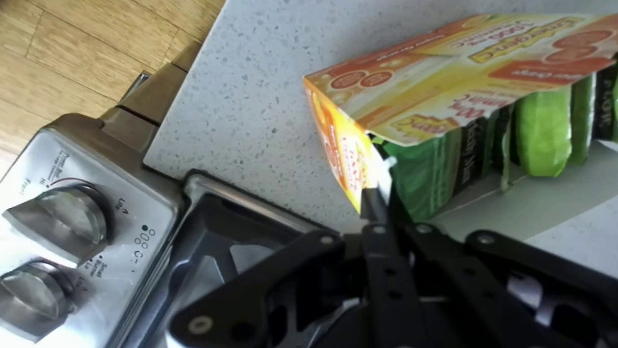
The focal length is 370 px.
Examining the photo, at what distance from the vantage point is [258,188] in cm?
29.6

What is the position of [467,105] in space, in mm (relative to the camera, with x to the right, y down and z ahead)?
(66, -28, 155)

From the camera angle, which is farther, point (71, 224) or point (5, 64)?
point (5, 64)

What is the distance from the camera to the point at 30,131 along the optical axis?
1.116 m

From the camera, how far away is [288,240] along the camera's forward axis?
0.284m

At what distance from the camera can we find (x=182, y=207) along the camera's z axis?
10.31 inches

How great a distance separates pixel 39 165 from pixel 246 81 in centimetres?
15.0

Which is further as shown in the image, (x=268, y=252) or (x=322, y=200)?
(x=322, y=200)

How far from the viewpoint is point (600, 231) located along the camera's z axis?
0.383 meters

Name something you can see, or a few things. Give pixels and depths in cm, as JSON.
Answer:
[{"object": "flat speckled-grey tabletop", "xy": [259, 85], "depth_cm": 26.6}]

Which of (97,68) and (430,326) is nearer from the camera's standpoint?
(430,326)

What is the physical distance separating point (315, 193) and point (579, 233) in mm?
280

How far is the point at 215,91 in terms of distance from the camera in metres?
0.261

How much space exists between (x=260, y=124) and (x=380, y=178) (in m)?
0.139

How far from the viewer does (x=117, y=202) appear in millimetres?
254

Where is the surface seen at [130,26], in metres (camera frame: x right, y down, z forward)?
(-0.510, -0.421, 1.070)

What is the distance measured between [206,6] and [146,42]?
7.98 inches

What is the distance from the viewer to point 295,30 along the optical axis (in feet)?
0.845
